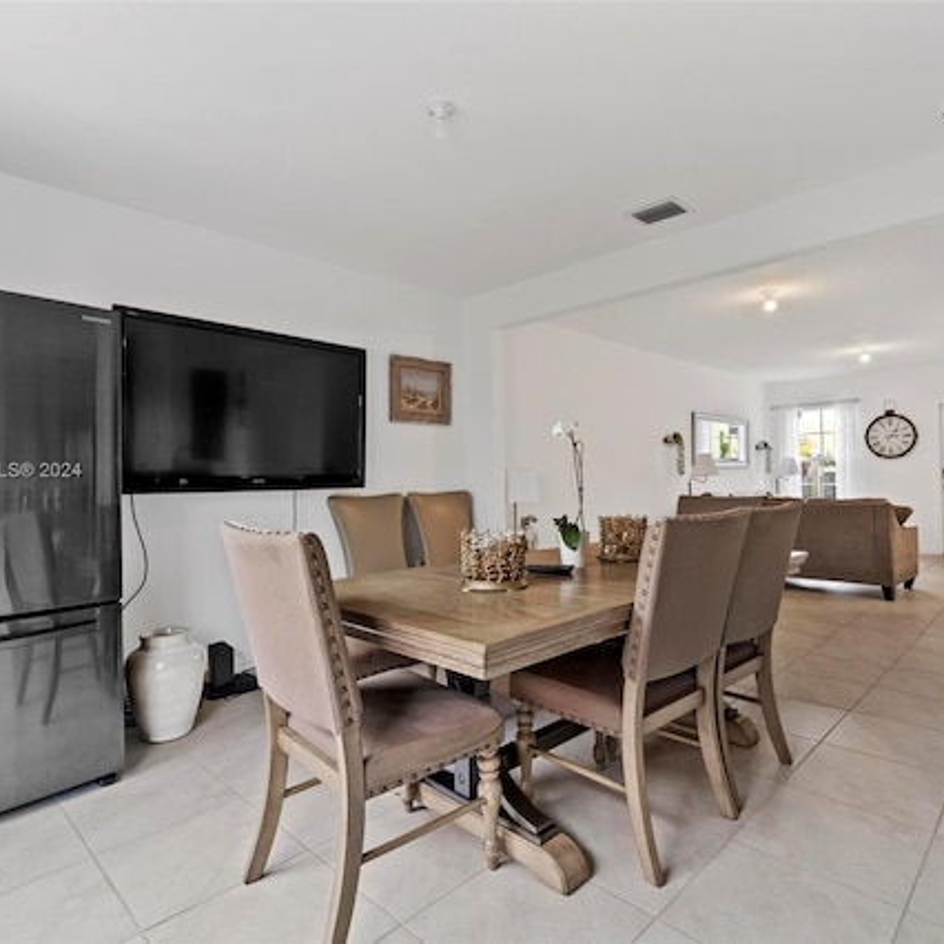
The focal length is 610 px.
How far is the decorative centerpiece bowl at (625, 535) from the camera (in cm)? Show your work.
Opposite edges: (598, 527), (647, 527)
Real span ~ 20.3 cm
Span in pixels = 647 - 598 = 49 px
Distance = focal length * real span / span in pixels = 610 * 20.3 / 49 = 252.7 cm
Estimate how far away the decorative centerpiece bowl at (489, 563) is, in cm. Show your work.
Opposite edges: (460, 559), (526, 559)
Real span ~ 21.2 cm
Span in pixels = 526 - 460 = 66 px
Distance = focal length * real span / span in pixels = 610 * 21.2 / 66 = 195.9 cm
